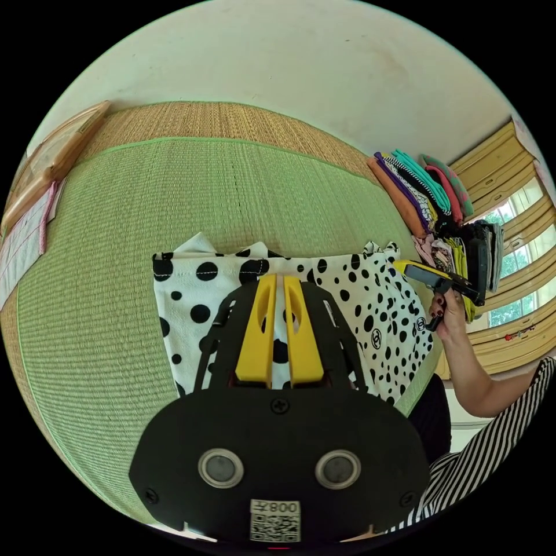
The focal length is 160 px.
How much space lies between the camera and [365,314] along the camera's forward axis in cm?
41.5

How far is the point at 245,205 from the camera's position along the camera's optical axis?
1.234 feet

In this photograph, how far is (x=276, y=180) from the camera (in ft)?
1.47

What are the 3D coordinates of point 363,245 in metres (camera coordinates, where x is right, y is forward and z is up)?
(0.305, 0.541, 0.134)

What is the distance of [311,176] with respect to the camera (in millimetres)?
533

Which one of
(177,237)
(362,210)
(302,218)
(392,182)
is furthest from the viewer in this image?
(392,182)

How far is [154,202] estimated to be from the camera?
0.912 ft

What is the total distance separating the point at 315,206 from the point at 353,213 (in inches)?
8.08

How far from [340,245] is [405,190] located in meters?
0.87

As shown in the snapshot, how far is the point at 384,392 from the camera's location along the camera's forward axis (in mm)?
358

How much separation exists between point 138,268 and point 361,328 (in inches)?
21.07

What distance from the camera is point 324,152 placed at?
2.198 ft

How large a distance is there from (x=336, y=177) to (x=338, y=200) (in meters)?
0.17

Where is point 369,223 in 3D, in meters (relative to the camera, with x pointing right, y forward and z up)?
(0.390, 0.618, 0.254)

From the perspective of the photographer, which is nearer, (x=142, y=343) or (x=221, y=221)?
(x=142, y=343)

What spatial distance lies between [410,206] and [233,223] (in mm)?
1125

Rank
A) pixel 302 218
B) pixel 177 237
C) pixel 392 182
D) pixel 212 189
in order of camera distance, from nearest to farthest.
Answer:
pixel 177 237, pixel 212 189, pixel 302 218, pixel 392 182

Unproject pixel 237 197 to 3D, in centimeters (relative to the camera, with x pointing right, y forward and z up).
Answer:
(-10.6, 37.3, 21.6)

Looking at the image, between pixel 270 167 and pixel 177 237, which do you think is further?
pixel 270 167

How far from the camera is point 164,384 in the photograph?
21.3 centimetres

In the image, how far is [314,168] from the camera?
22.23 inches

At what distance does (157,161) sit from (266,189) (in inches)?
12.96

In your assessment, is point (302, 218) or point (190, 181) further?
point (302, 218)
